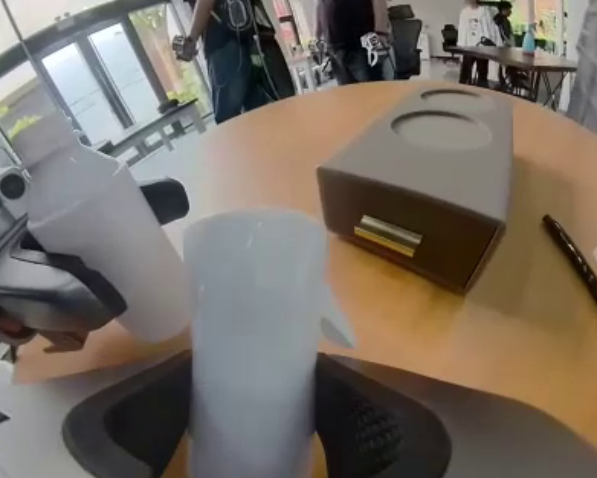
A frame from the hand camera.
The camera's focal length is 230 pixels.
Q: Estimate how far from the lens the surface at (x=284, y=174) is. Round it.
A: Approx. 37 centimeters
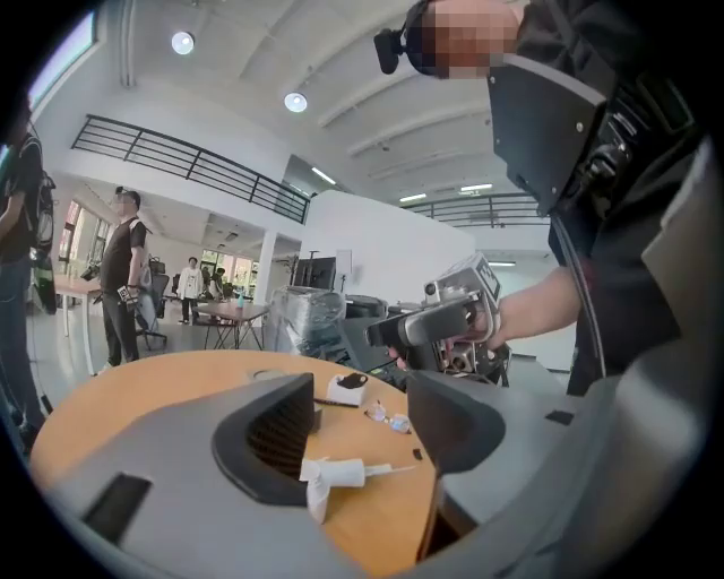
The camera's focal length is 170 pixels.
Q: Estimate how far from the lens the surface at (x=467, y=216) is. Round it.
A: Approx. 452 centimeters
